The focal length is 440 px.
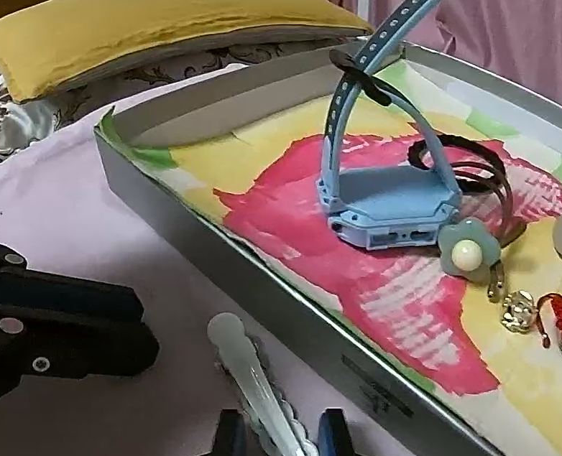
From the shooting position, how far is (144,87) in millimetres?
585

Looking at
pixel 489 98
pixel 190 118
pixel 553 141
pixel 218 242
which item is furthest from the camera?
pixel 489 98

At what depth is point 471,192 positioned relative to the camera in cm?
20.6

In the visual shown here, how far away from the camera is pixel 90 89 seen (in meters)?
0.553

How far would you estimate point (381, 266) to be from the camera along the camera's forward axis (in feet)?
0.537

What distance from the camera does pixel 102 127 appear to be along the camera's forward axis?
18.3 centimetres

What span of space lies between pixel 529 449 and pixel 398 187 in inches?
4.21

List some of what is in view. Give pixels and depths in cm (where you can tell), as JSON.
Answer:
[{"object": "dark hair tie", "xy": [458, 159]}, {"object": "yellow cushion", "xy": [157, 15], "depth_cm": 55.0}, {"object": "tray", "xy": [272, 295], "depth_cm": 12.3}, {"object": "white hair clip", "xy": [264, 394], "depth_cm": 12.3}]

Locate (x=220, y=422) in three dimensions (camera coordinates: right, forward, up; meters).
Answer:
(-0.015, 0.103, -0.049)

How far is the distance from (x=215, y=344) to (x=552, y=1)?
3.733 ft

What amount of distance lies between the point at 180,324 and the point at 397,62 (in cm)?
26.4

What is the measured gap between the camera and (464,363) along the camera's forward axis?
0.420 feet

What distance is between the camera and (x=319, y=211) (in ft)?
0.622

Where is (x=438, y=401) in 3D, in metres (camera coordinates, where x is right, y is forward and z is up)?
(0.035, 0.086, -0.036)

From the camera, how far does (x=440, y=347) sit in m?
0.132

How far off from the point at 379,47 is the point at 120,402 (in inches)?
5.53

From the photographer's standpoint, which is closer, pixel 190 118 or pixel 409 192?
pixel 409 192

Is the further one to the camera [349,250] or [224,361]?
[349,250]
